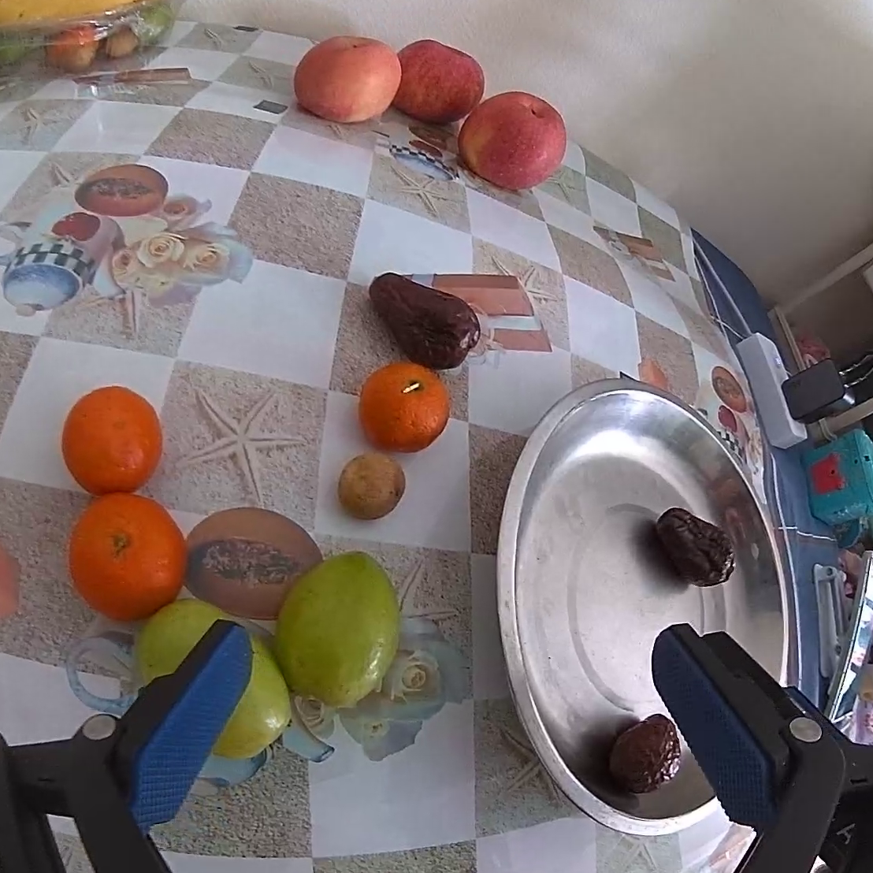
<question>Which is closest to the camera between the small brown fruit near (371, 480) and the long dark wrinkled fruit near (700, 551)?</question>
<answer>The small brown fruit.</answer>
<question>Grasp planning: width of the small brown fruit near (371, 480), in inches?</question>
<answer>Approx. 0.9 in.</answer>
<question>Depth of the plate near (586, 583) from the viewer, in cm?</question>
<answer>Approx. 22.3 cm.</answer>
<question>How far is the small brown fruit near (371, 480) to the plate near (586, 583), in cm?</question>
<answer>Approx. 11.9 cm.</answer>
